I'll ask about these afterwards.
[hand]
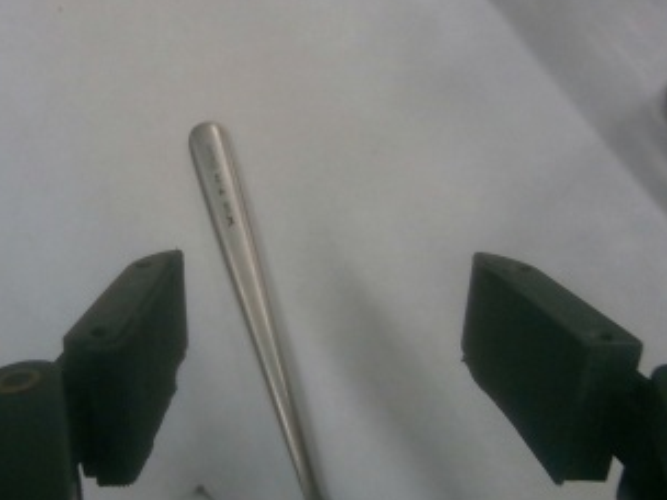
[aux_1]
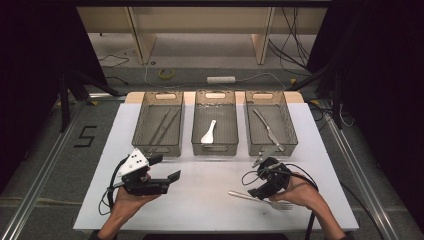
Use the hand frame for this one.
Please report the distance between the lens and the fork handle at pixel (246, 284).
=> 0.157 meters
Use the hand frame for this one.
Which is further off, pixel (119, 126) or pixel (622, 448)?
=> Pixel (119, 126)
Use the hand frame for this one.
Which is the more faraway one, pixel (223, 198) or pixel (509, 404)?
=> Pixel (223, 198)
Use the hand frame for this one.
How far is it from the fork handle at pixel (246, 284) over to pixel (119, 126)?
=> 0.074 meters
